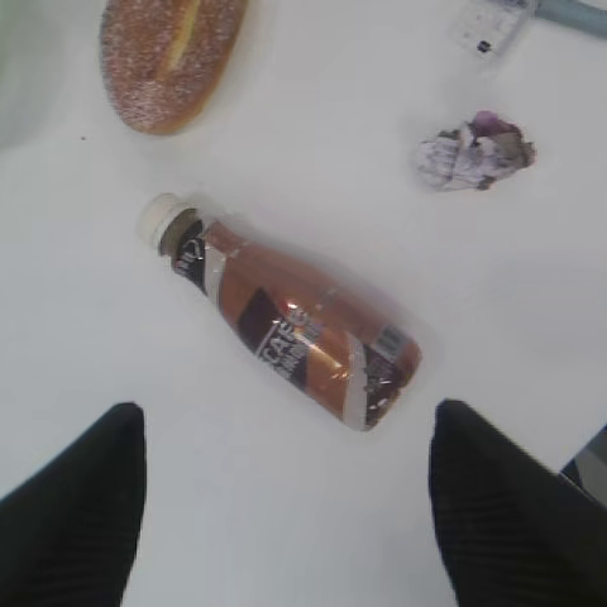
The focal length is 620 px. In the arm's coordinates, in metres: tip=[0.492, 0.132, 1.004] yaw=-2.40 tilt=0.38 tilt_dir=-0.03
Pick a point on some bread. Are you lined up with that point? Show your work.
Bread: at (166, 49)
Where the gripper would land: (399, 295)
Offset right in the image ≈ -0.114 m
Offset up in the image ≈ 0.126 m
Image right, in the arm's axes = (cos(yaw), sin(yaw)) = (cos(-2.40), sin(-2.40)) = (-0.737, -0.675)
Image up, in the arm's axes = (-sin(yaw), cos(yaw)) = (0.675, -0.737)
Move = offset right × image right + offset up × image up = -0.114 × (-0.737, -0.675) + 0.126 × (0.675, -0.737) = (0.169, -0.016) m
Goal = tip + move = (0.492, 0.132) + (0.169, -0.016) = (0.661, 0.116) m
Distance to move = √(0.169² + (-0.016)²) = 0.170 m
Lined up (within 0.02 m)? 0.170 ≥ 0.02, so no
